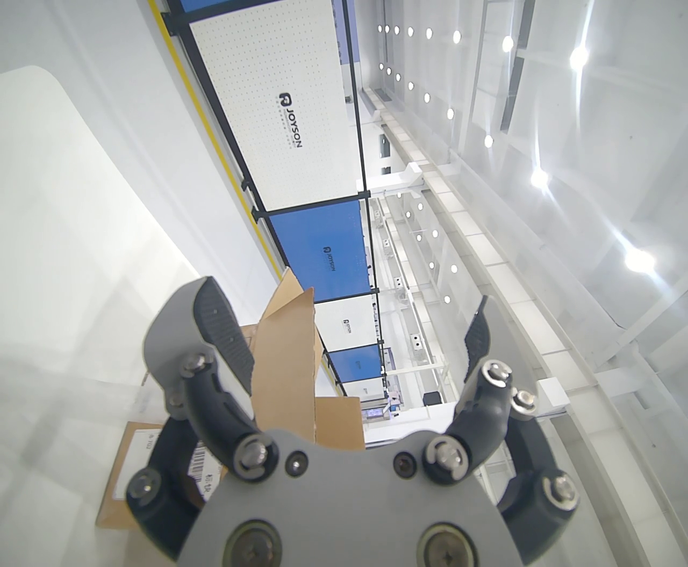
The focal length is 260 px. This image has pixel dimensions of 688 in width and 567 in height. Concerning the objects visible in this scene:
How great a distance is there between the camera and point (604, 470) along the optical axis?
3.33 meters

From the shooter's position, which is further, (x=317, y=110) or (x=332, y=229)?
(x=332, y=229)

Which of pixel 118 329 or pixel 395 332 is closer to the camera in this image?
pixel 118 329

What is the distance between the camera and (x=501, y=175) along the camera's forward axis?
212.68 inches

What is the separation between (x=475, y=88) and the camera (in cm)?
540.7

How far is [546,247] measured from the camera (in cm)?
467.3

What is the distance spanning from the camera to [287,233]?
8.679 feet

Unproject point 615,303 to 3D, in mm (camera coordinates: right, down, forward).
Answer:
(4037, 312, 3664)

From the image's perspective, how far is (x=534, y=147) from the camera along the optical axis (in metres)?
4.49

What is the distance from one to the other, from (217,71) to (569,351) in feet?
20.49

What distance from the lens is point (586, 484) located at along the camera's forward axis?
3.77 meters

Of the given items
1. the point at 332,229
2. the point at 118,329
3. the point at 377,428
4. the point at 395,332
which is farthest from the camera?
the point at 395,332

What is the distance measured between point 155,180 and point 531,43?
240.79 inches

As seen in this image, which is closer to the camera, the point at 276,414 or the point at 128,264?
the point at 276,414

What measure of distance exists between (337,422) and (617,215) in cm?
490.7

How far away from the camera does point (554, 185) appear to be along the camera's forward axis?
168.71 inches

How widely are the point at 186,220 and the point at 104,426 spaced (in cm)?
144.4

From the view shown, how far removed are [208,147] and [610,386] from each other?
625.5 cm

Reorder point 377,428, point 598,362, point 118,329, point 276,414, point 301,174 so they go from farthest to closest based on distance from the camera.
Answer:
point 377,428
point 598,362
point 301,174
point 118,329
point 276,414

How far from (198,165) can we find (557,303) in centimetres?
579.6

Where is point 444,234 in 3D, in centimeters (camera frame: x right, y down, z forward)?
(257.1, -135.5, 707.4)

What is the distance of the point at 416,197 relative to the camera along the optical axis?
8020mm

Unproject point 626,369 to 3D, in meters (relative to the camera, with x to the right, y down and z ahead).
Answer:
(4.451, 1.403, 3.794)
